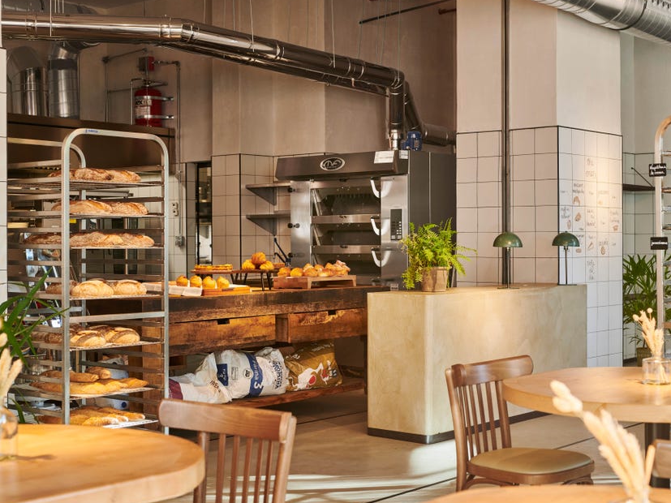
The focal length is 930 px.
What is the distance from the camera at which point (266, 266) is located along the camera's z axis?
7.23 metres

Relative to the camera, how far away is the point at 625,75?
9.89m

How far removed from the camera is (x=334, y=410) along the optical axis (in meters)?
7.22

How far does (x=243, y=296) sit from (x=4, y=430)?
3.83m

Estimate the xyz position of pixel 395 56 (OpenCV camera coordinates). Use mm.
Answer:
(683, -2219, 10523)

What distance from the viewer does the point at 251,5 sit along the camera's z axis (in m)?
9.51

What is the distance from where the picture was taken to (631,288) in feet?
30.3

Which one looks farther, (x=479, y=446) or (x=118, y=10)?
(x=118, y=10)

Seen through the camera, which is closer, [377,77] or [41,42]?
[377,77]

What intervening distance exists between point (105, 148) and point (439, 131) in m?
3.61

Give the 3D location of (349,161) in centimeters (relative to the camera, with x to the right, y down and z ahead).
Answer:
(13, -84, 863)

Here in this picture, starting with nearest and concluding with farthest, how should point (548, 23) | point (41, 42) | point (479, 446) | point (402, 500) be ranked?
point (479, 446) < point (402, 500) < point (548, 23) < point (41, 42)

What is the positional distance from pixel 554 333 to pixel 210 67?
5689mm

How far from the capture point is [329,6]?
32.1 feet

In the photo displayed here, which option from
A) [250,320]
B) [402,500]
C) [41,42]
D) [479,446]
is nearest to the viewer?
[479,446]

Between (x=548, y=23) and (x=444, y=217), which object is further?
(x=444, y=217)

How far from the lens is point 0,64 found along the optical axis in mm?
4290

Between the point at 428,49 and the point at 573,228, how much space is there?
14.0 feet

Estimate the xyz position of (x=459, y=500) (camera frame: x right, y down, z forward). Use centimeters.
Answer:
(26, 52, 193)

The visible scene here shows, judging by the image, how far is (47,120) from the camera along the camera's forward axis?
8089 mm

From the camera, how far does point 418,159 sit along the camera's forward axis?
8470mm

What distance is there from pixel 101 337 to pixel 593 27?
4.95m

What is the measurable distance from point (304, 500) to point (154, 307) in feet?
4.94
